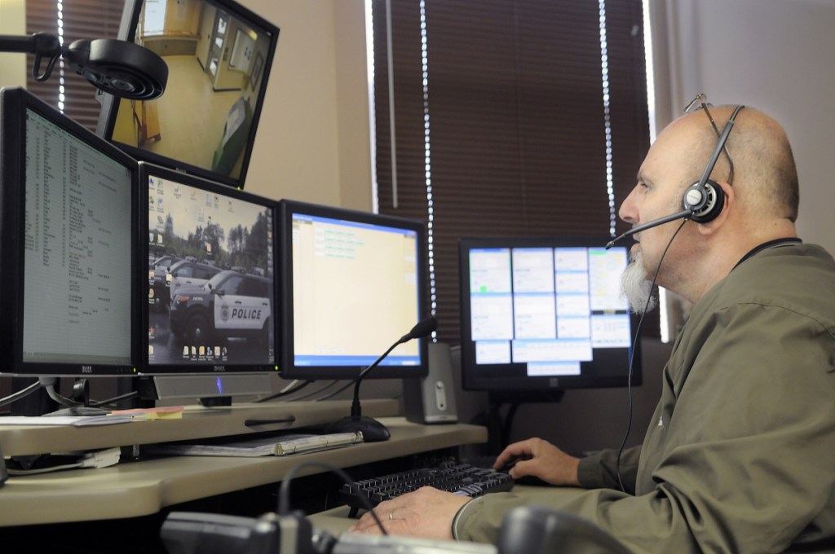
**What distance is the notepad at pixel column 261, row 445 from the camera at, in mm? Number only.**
2046

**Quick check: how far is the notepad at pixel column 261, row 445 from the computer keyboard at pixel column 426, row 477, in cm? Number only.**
28.5

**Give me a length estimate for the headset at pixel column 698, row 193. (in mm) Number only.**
311

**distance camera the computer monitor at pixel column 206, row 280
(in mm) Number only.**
2265

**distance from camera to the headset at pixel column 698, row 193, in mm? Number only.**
2015

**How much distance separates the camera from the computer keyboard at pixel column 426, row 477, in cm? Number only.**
212.2

